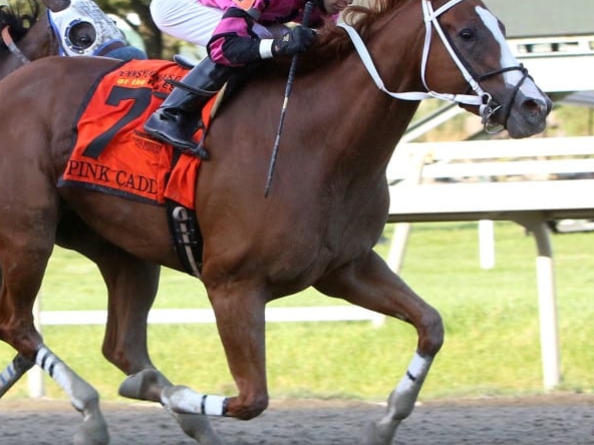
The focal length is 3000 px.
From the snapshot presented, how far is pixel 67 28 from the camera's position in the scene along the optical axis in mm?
11895

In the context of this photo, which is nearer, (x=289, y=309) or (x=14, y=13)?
(x=14, y=13)

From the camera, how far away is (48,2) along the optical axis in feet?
39.1

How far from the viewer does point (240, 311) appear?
31.7 ft

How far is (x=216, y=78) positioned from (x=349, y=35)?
20.6 inches

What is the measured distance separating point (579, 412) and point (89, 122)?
3.83 meters

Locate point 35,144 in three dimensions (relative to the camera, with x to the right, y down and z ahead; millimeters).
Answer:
(-928, -276, 10635)

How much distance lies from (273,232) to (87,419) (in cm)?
157

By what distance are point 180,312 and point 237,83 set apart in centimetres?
712

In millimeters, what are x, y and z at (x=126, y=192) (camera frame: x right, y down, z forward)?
(-580, -101, 10228)

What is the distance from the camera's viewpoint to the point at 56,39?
1210 centimetres

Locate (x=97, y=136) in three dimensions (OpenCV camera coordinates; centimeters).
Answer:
(-69, -30, 1032)

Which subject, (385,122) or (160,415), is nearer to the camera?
(385,122)

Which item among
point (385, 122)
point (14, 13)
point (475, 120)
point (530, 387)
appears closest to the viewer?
point (385, 122)

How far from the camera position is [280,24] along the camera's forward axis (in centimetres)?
1032

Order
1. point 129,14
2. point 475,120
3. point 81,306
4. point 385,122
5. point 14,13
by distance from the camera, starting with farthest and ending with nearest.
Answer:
point 475,120
point 129,14
point 81,306
point 14,13
point 385,122

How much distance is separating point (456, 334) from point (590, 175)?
16.9 metres

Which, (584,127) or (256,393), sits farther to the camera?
(584,127)

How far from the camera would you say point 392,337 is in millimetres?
17933

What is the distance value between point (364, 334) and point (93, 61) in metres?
7.49

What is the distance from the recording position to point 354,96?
31.4ft

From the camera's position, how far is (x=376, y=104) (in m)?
9.46

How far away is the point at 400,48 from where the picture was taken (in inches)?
370
